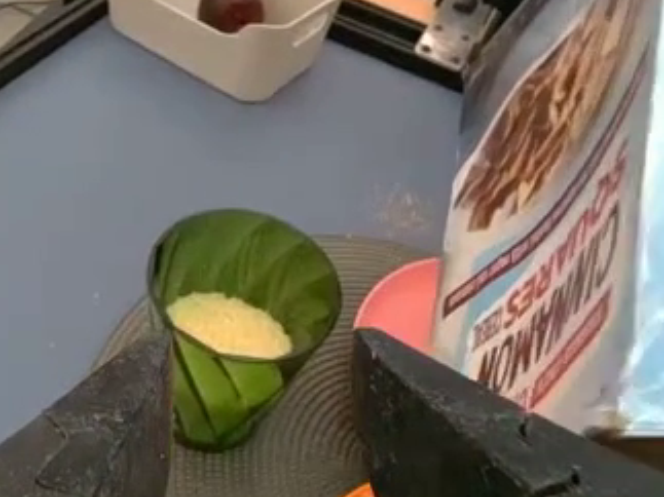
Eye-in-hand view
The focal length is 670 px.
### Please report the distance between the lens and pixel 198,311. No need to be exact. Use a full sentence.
Relative to the camera, pixel 198,311 sits at a depth of 14 inches.

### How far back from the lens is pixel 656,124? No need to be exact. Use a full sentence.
The distance from the camera to pixel 656,124 is 6 inches.

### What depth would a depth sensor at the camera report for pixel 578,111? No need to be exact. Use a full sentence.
Pixel 578,111 is at a depth of 11 inches.

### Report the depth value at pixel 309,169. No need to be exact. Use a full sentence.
The depth of pixel 309,169 is 22 inches.

